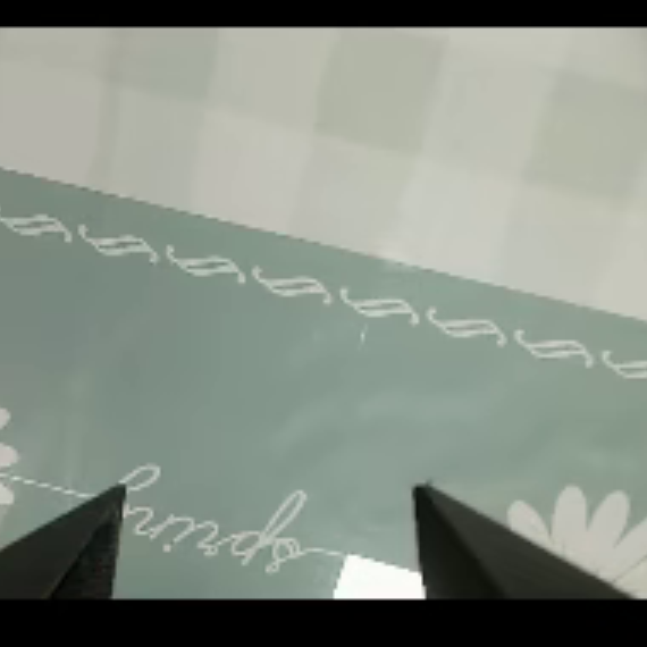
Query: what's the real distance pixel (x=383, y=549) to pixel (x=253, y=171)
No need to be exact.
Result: 17 centimetres
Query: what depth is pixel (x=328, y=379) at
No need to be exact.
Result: 31 centimetres
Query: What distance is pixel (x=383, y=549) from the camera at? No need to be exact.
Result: 34 centimetres
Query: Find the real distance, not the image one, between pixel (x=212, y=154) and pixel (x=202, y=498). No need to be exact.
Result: 14 centimetres
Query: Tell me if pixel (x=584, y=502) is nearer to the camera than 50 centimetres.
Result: yes
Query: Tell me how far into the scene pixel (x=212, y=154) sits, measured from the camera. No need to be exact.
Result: 29 centimetres
